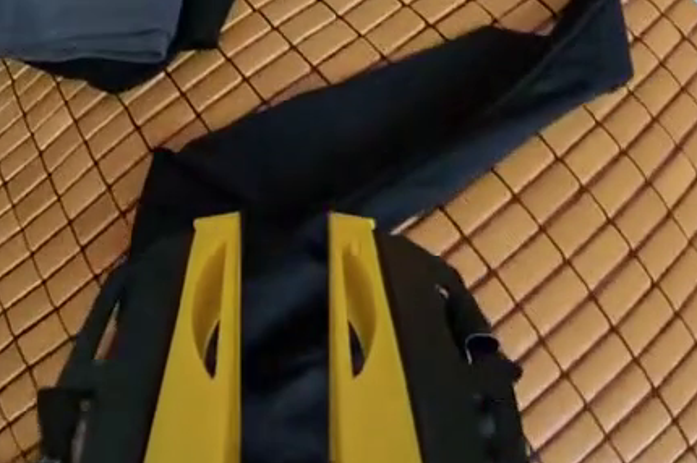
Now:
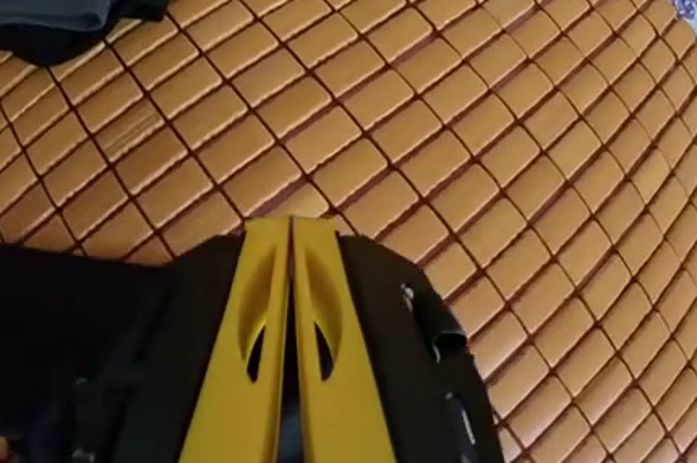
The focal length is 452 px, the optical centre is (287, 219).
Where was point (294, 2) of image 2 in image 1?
[325, 30]
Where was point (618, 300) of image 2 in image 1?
[637, 305]
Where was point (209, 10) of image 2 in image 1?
[252, 41]
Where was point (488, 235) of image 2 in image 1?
[499, 238]
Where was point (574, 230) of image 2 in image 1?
[589, 234]
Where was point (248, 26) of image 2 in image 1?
[285, 53]
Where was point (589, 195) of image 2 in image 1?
[606, 199]
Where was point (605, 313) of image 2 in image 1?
[622, 318]
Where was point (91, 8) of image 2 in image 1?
[153, 45]
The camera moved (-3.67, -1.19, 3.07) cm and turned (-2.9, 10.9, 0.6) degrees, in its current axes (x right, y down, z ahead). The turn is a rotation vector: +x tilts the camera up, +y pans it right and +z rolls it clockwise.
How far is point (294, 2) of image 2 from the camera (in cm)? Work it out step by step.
Match in image 1: (325, 30)
Lens distortion: too large to triangulate
Estimated depth ≈ 26.8 cm
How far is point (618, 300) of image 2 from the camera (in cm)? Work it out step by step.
Match in image 1: (637, 305)
Lens distortion: too large to triangulate
Estimated depth ≈ 23.2 cm
